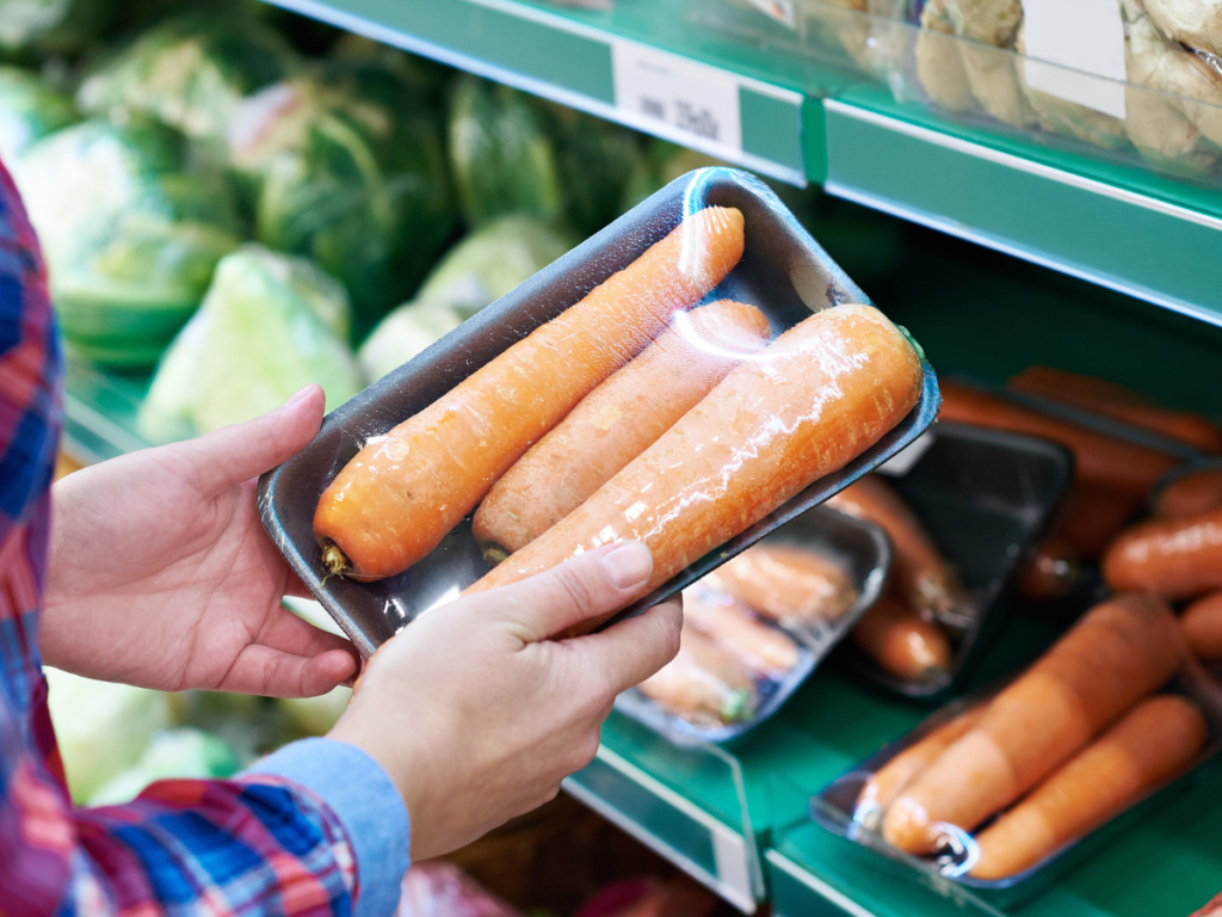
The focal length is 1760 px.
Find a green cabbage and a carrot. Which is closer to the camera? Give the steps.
Green cabbage: at (347, 185), depth: about 113.7 cm
Carrot: at (746, 445), depth: about 58.3 cm
Compare the depths: 58.3 < 113.7
Closer to the camera: carrot
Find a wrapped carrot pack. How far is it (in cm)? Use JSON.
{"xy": [608, 413], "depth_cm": 59.9}
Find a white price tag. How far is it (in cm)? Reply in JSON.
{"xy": [678, 97], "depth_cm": 70.5}
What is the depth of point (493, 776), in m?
0.56
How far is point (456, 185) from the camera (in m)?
1.21
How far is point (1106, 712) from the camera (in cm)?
75.6
